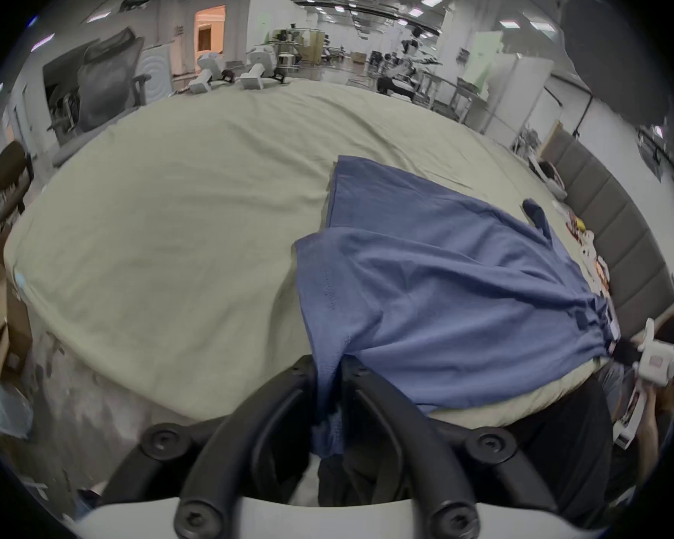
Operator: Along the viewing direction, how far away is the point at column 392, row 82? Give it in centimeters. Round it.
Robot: Around 270 cm.
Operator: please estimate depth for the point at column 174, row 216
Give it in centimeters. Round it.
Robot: The camera is 17 cm from the point at column 174, row 216.
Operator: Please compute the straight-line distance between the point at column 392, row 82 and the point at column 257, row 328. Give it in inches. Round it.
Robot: My estimate is 168 in.
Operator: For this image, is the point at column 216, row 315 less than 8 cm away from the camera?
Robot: no
